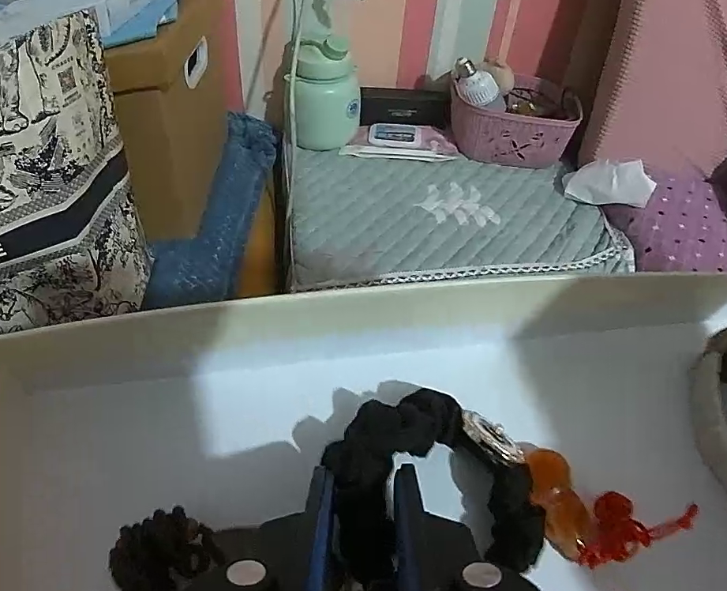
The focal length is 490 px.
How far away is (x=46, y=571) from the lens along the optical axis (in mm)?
104

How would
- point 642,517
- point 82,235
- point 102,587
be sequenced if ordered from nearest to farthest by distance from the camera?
point 102,587
point 642,517
point 82,235

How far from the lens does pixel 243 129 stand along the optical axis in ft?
2.418

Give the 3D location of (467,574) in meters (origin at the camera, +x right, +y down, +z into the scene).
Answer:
(0.018, 0.046, 0.071)

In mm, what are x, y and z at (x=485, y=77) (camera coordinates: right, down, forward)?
(173, -319, 644)

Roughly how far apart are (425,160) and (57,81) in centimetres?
52.4

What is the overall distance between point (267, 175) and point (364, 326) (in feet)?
1.994

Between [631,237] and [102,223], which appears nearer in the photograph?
[102,223]

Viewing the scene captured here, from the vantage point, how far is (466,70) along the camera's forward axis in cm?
63.0

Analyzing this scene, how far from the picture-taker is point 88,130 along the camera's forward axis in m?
0.336

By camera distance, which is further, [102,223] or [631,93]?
[631,93]

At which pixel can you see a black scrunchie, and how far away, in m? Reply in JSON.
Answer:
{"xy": [417, 429], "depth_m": 0.128}

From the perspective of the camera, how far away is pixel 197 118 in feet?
1.842

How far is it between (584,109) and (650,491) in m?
0.706

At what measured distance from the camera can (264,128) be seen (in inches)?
29.30

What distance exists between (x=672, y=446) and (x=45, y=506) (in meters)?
0.210

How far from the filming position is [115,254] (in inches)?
16.07

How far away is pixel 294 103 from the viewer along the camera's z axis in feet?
2.148
